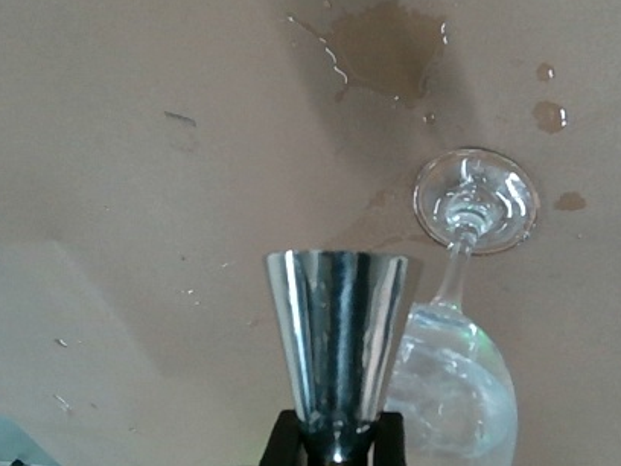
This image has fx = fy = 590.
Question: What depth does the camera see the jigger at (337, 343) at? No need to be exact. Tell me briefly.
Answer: It's about 132 mm away.

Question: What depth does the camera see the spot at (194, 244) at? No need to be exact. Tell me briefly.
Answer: It's about 427 mm away.

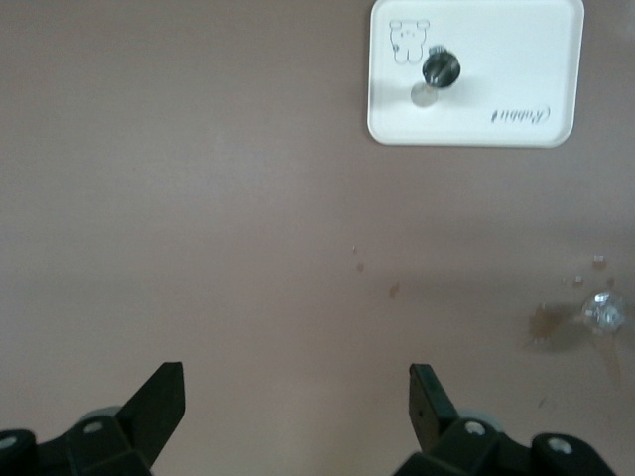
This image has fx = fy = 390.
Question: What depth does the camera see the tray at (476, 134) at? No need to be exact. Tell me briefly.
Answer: It's about 591 mm away.

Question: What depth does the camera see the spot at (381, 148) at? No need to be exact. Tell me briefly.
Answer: It's about 605 mm away.

